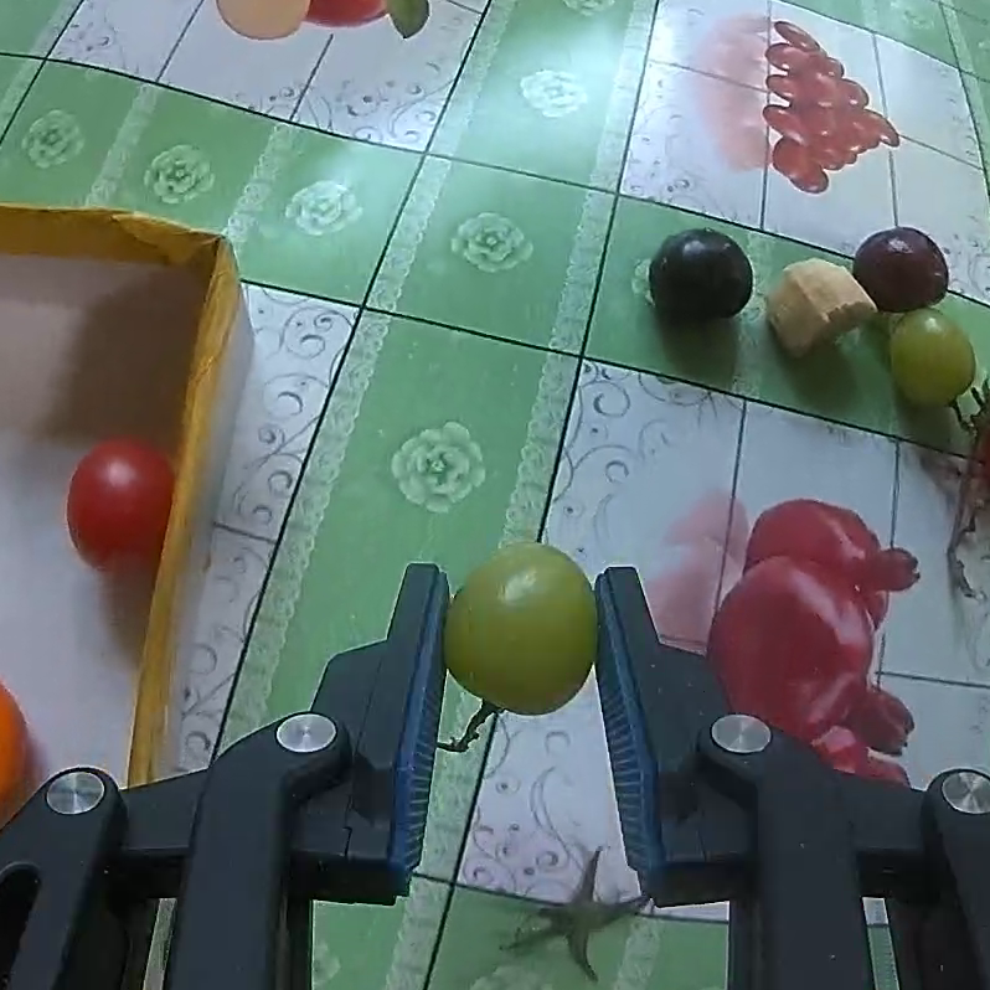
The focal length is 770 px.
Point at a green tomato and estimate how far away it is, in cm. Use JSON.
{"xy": [522, 610], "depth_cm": 10.9}
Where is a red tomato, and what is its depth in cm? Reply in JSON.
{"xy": [123, 481], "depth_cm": 15.2}
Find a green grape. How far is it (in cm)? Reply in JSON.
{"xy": [929, 347], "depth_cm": 19.3}
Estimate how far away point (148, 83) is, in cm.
21.5
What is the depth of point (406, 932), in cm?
14.4
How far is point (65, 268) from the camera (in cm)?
18.3
